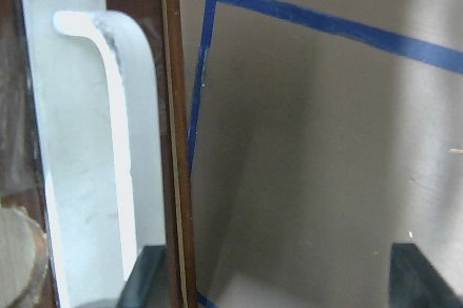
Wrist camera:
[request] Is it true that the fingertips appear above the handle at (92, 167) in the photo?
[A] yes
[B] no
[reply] B
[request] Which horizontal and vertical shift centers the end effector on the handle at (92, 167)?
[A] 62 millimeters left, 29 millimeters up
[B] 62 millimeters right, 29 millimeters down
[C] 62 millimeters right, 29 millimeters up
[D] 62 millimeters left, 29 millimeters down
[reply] A
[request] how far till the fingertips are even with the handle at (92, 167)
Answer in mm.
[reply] 11 millimeters
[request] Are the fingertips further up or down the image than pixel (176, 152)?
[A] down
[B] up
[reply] A
